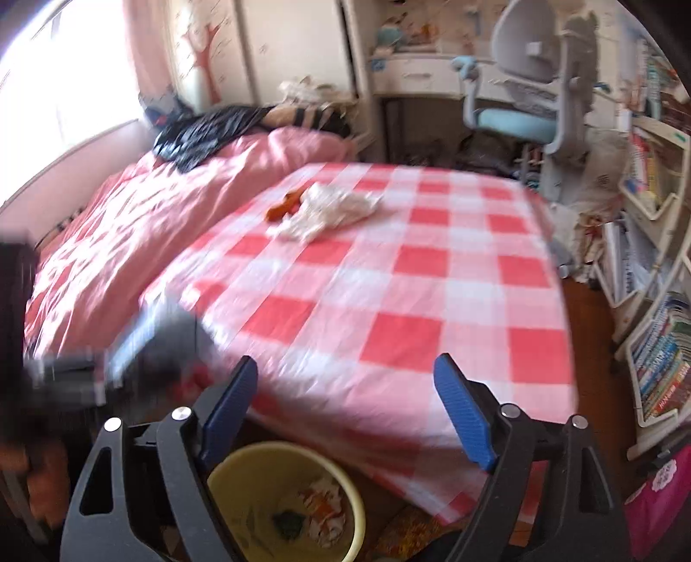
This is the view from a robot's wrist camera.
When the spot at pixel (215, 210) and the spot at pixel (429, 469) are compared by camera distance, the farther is the spot at pixel (215, 210).
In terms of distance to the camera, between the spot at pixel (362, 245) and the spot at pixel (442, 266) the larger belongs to the spot at pixel (362, 245).
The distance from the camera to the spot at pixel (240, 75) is 1030 mm.
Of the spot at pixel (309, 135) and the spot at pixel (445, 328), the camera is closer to the spot at pixel (445, 328).
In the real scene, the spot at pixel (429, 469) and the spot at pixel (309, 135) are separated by 815 mm, point to point.
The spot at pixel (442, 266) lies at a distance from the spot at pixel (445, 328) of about 84 mm.
